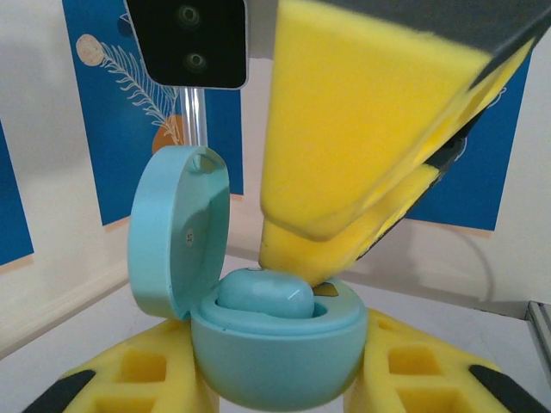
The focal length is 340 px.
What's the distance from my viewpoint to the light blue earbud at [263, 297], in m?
0.067 m
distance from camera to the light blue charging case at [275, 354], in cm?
5.9 cm
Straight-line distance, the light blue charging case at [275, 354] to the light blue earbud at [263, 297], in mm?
11 mm
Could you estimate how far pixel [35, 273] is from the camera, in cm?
53.6 cm
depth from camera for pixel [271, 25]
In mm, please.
122 mm
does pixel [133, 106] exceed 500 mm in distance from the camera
yep
